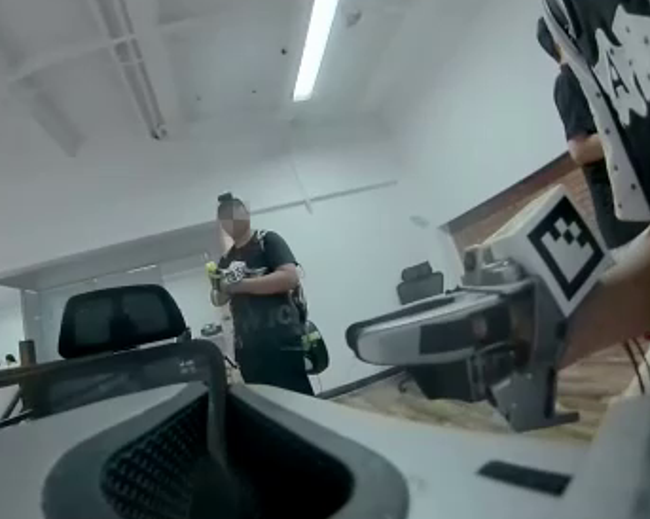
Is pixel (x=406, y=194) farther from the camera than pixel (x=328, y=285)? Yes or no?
yes
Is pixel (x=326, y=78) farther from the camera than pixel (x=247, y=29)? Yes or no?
yes
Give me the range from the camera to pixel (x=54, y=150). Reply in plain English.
7.6 feet from the camera.
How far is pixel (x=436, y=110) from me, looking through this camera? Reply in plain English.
10.5 feet.
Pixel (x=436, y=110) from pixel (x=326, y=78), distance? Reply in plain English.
4.3 feet or so.
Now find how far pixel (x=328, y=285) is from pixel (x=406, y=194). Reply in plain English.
Approximately 5.3 feet.
